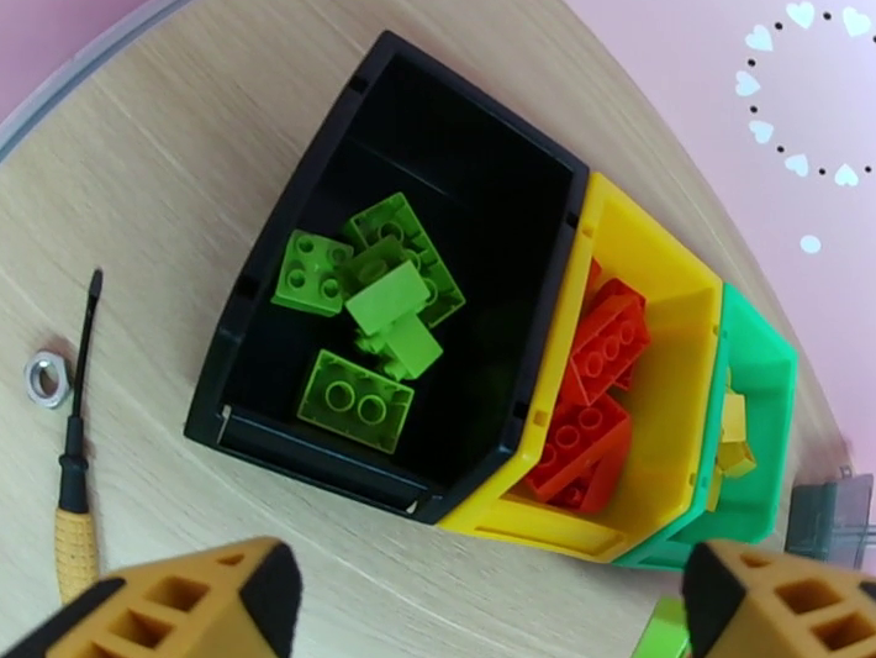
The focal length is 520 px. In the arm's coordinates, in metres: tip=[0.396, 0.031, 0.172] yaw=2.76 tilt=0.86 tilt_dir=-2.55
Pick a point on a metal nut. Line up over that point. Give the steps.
Metal nut: at (53, 394)
Where the gripper would land: (317, 486)
Gap right in the picture: about -0.123 m
Gap up in the picture: about 0.026 m
Picture right, in the arm's axes = (cos(yaw), sin(yaw)) = (cos(2.76), sin(2.76)) = (-0.928, 0.372)
Picture up, in the arm's axes = (-sin(yaw), cos(yaw)) = (-0.372, -0.928)
Move = gap right * picture right + gap up * picture up = -0.123 * (-0.928, 0.372) + 0.026 * (-0.372, -0.928) = (0.104, -0.070) m
New position = tip + move = (0.396, 0.031) + (0.104, -0.070) = (0.500, -0.039) m
Length of the move = sqrt(0.104^2 + (-0.070)^2) = 0.125 m
Lined up before the move (within 0.02 m)? 0.125 >= 0.02, so no
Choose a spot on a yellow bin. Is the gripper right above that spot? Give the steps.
Yellow bin: at (629, 243)
Where the gripper would land: (317, 486)
Gap right in the picture: about 0.155 m
Gap up in the picture: about 0.124 m
Picture right, in the arm's axes = (cos(yaw), sin(yaw)) = (cos(2.76), sin(2.76)) = (-0.928, 0.372)
Picture up, in the arm's axes = (-sin(yaw), cos(yaw)) = (-0.372, -0.928)
Move = gap right * picture right + gap up * picture up = 0.155 * (-0.928, 0.372) + 0.124 * (-0.372, -0.928) = (-0.190, -0.057) m
New position = tip + move = (0.396, 0.031) + (-0.190, -0.057) = (0.206, -0.026) m
Length of the move = sqrt((-0.190)^2 + (-0.057)^2) = 0.198 m
Lined up (within 0.02 m)? 0.198 >= 0.02, so no
